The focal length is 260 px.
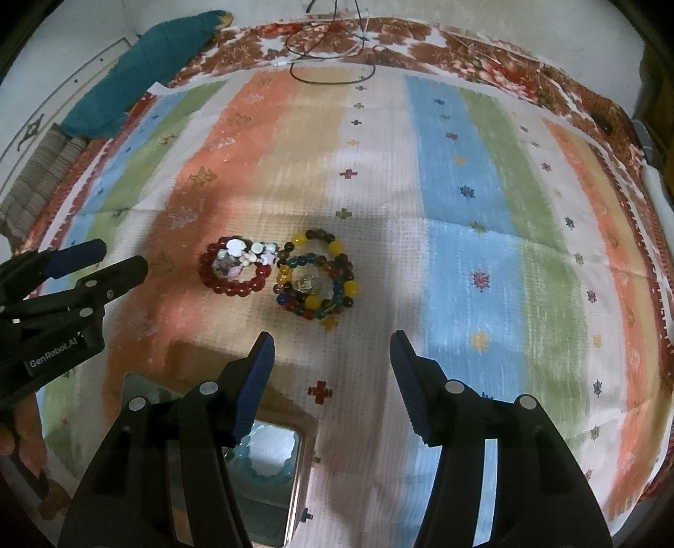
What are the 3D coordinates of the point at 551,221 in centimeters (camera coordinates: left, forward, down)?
(-29.0, 25.4, -7.3)

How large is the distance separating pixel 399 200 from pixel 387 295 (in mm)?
107

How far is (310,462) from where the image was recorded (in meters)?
0.161

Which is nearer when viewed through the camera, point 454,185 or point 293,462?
point 293,462

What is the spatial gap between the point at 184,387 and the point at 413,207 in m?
0.285

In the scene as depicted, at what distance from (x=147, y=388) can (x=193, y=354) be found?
72 millimetres

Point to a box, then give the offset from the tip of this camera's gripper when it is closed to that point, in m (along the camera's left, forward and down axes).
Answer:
(270, 464), offset (0.054, 0.033, 0.114)

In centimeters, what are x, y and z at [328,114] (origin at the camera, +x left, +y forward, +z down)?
(1.2, 33.6, -24.3)

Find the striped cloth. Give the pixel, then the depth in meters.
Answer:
(464, 211), 0.255 meters

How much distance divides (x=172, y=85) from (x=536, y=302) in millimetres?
902

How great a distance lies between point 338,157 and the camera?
0.293 meters

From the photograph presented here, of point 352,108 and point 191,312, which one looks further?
point 352,108

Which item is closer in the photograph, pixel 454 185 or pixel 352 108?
pixel 454 185

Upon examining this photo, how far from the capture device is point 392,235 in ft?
0.798

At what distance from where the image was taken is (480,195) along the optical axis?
26.6 cm

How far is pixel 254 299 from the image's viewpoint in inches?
8.90

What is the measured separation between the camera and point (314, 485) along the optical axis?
0.513ft

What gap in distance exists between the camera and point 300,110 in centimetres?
34.3

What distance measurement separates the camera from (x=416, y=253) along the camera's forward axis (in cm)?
23.4

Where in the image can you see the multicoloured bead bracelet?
(318,280)
